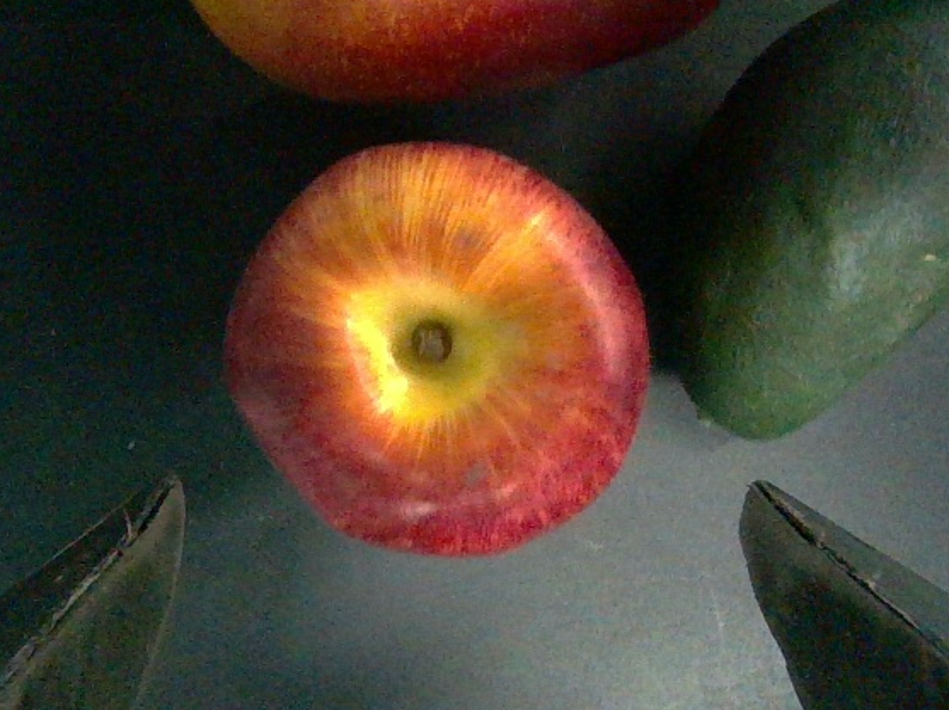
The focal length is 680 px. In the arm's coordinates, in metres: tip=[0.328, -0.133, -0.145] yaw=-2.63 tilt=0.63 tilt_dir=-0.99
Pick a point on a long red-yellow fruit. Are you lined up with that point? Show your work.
Long red-yellow fruit: at (457, 4)
Where the gripper would land, going straight down: (457, 497)
Gap right in the image ≈ -0.001 m
Gap up in the image ≈ 0.078 m
Image right, in the arm's axes = (cos(yaw), sin(yaw)) = (cos(-2.63), sin(-2.63)) = (-0.872, -0.490)
Image up, in the arm's axes = (-sin(yaw), cos(yaw)) = (0.490, -0.872)
Move = gap right × image right + gap up × image up = -0.001 × (-0.872, -0.490) + 0.078 × (0.490, -0.872) = (0.039, -0.068) m
Target = tip + move = (0.328, -0.133) + (0.039, -0.068) = (0.367, -0.201) m
Length of the move = √(0.039² + (-0.068)²) = 0.078 m
Lined up (within 0.02 m)? 0.078 ≥ 0.02, so no
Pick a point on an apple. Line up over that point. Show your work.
Apple: at (438, 344)
Where the gripper would land, going straight down: (457, 497)
Gap right in the image ≈ -0.003 m
Gap up in the image ≈ 0.023 m
Image right, in the arm's axes = (cos(yaw), sin(yaw)) = (cos(-2.63), sin(-2.63)) = (-0.872, -0.490)
Image up, in the arm's axes = (-sin(yaw), cos(yaw)) = (0.490, -0.872)
Move = gap right × image right + gap up × image up = -0.003 × (-0.872, -0.490) + 0.023 × (0.490, -0.872) = (0.014, -0.019) m
Target = tip + move = (0.328, -0.133) + (0.014, -0.019) = (0.342, -0.152) m
Length of the move = √(0.014² + (-0.019)²) = 0.024 m
Lined up already (within 0.02 m)? 0.024 ≥ 0.02, so no
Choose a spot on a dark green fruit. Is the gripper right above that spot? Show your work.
Dark green fruit: at (823, 223)
Where the gripper would land, going straight down: (457, 497)
Gap right in the image ≈ 0.066 m
Gap up in the image ≈ 0.048 m
Image right, in the arm's axes = (cos(yaw), sin(yaw)) = (cos(-2.63), sin(-2.63)) = (-0.872, -0.490)
Image up, in the arm's axes = (-sin(yaw), cos(yaw)) = (0.490, -0.872)
Move = gap right × image right + gap up × image up = 0.066 × (-0.872, -0.490) + 0.048 × (0.490, -0.872) = (-0.034, -0.074) m
Target = tip + move = (0.328, -0.133) + (-0.034, -0.074) = (0.294, -0.207) m
Length of the move = √((-0.034)² + (-0.074)²) = 0.081 m
Lined up (within 0.02 m)? 0.081 ≥ 0.02, so no
